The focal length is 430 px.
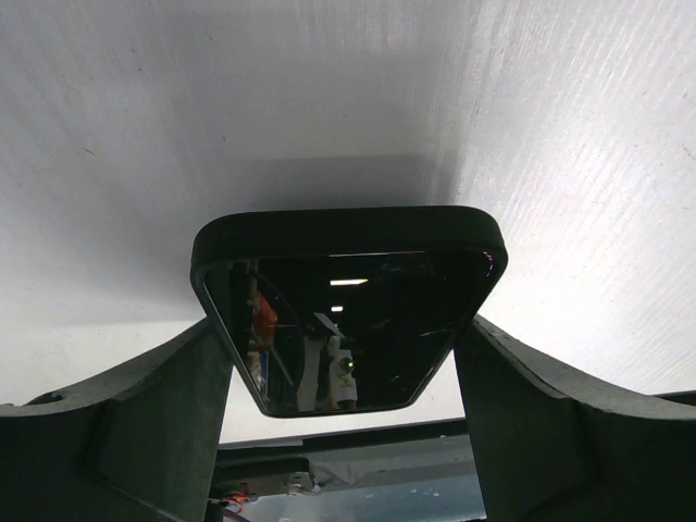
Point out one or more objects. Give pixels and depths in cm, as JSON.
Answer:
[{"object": "phone", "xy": [347, 235], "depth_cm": 9.5}]

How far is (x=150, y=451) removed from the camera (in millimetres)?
81

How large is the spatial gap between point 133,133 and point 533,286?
0.454ft

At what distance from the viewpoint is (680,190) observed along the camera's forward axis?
12.4 centimetres

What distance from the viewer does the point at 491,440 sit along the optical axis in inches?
4.24

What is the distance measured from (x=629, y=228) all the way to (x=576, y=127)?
2.12 inches

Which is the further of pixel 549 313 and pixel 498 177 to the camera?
pixel 549 313

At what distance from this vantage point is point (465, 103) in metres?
0.093

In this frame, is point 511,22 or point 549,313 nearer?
point 511,22

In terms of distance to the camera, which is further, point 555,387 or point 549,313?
point 549,313

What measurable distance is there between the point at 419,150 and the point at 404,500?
0.481 metres

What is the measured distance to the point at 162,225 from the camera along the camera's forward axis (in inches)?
4.46

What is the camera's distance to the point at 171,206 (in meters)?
0.108

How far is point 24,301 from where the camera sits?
13.4 cm

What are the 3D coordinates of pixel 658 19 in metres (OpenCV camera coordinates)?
(0.060, -0.049, 0.083)

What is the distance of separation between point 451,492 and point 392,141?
0.477m

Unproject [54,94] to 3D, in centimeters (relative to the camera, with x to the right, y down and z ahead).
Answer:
(-5.7, -3.4, 8.2)

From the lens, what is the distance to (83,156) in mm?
94
